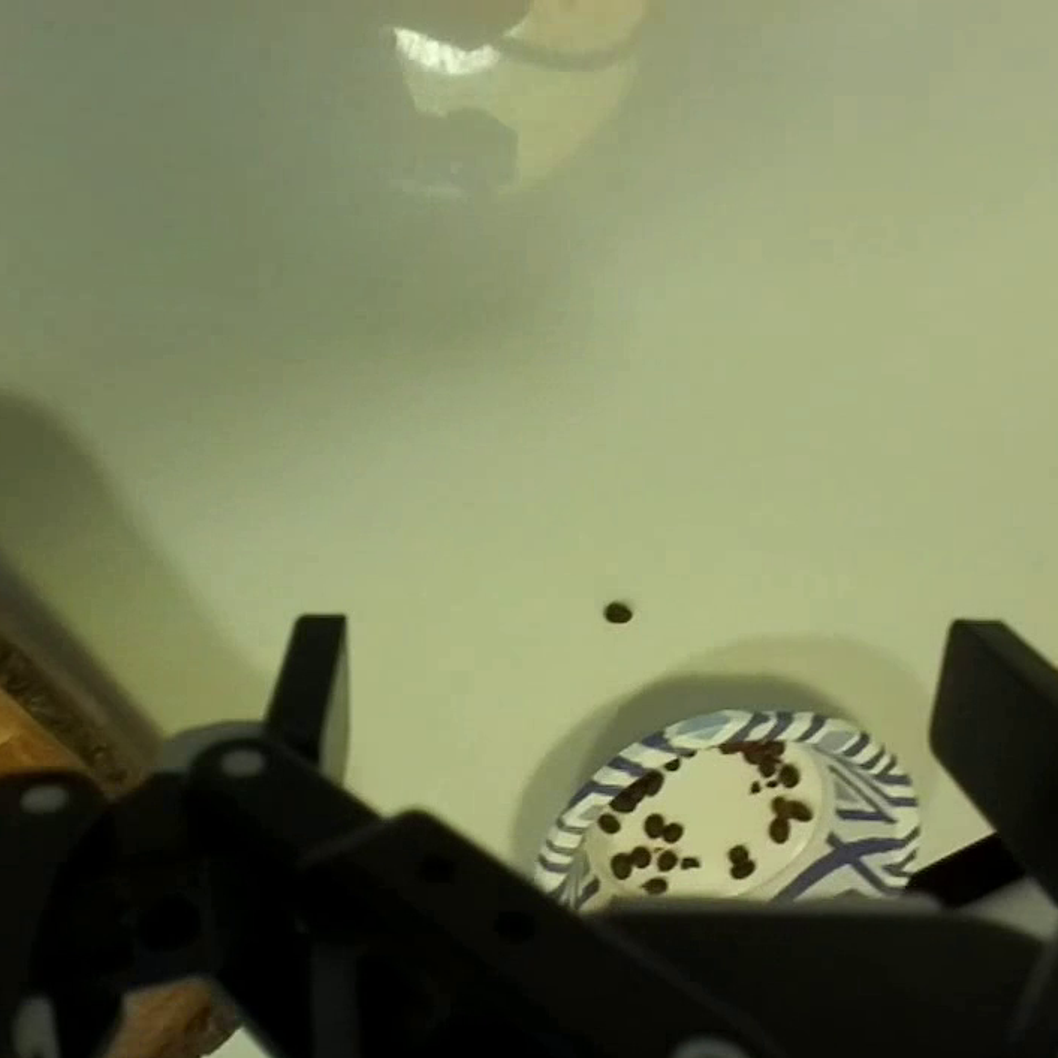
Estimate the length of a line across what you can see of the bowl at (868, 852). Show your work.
Real span ~ 13.7 cm
Opposite edges: (562, 813), (918, 798)
Span in pixels = sqrt((918 - 562)**2 + (813 - 798)**2) = 356 px
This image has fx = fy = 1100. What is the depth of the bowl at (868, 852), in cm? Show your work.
Depth = focal length * real span / span in pixels = 1100 * 13.7 / 356 = 42.3 cm
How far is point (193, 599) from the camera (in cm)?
37.9
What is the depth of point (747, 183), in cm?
33.4
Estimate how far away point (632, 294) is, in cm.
34.6
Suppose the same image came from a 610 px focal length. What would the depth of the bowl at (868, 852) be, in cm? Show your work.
Depth = focal length * real span / span in pixels = 610 * 13.7 / 356 = 23.5 cm
